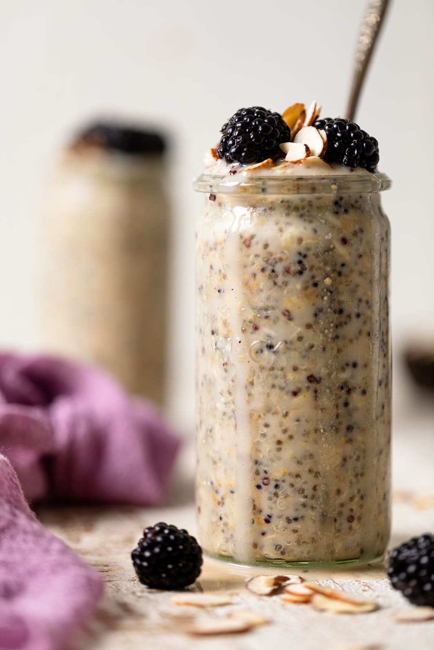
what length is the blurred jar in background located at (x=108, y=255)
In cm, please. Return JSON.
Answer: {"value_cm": 14.4}
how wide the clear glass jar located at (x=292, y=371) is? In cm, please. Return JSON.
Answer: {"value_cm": 6.3}
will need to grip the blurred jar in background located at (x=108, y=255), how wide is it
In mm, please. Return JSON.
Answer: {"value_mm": 66}
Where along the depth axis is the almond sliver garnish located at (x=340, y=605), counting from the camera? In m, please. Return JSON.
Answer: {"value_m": 0.427}
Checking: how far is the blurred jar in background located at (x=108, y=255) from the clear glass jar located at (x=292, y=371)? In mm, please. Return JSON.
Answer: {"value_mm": 301}
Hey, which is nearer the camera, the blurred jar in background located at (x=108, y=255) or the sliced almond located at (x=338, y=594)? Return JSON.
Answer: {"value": "sliced almond"}
